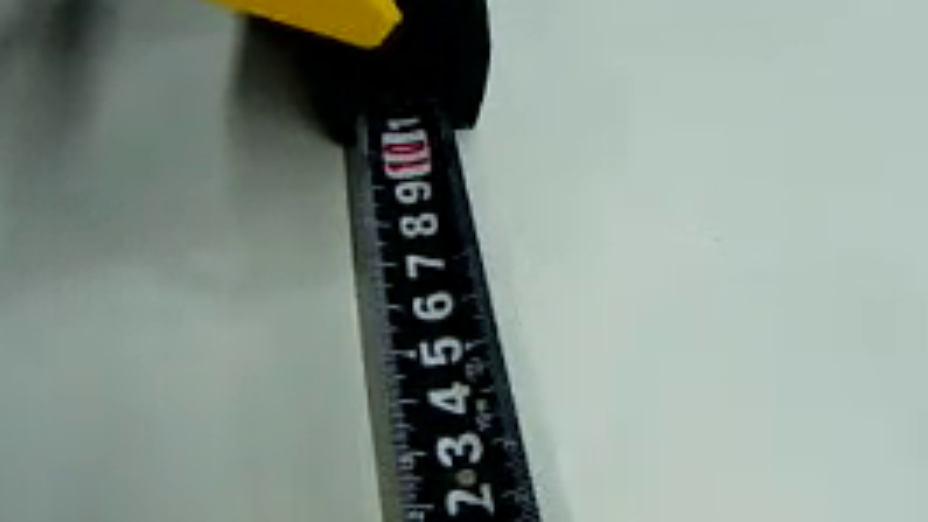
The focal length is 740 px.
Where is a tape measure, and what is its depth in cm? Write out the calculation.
Position in the image: (449, 439)
Edge pixels: (371, 377), (497, 349)
Size in pixels = sqrt((497 - 371)^2 + (377 - 349)^2) = 129 px
True size: about 2.4 cm
Distance from the camera = focal length * true size / size in pixels = 740 * 2.4 / 129 = 13.8 cm
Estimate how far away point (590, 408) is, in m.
0.143
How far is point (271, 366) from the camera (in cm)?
15.0
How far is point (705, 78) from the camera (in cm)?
19.5
